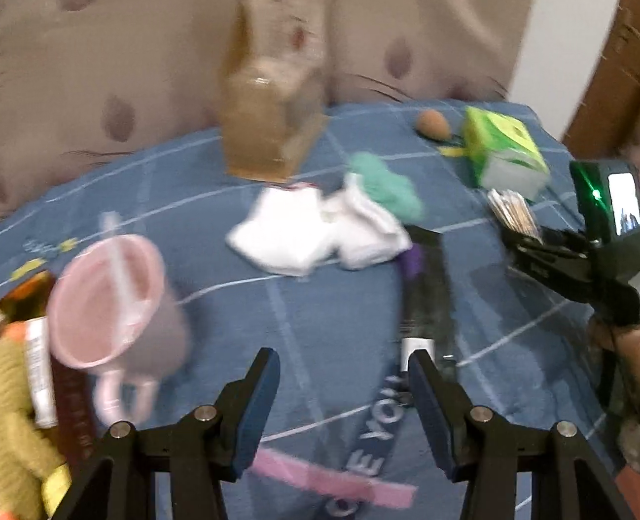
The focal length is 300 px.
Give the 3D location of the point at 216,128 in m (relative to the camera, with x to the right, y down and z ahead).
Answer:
(-0.154, -0.193, 0.399)

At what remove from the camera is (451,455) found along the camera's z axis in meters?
0.06

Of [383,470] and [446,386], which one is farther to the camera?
[383,470]

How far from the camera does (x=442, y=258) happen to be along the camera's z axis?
0.25 metres

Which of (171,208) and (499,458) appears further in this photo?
(171,208)

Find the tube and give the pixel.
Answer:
(37, 376)

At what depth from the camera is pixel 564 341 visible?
20.2 centimetres

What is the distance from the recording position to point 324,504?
0.14 meters

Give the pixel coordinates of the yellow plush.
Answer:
(1, 406)

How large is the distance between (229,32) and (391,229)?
13.22 inches

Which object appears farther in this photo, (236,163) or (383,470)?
(236,163)

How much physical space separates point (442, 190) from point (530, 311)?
168 millimetres

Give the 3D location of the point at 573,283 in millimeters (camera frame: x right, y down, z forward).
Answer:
(183, 15, 163)

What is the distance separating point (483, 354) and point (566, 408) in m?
0.10

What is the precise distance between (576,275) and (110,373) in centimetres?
31.3

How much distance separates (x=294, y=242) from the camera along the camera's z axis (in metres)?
0.24

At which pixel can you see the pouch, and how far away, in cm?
(274, 80), 23.4 cm

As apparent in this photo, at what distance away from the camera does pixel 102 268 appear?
0.18 meters

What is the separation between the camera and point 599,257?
14.3 centimetres

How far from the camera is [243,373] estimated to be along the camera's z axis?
0.20 metres
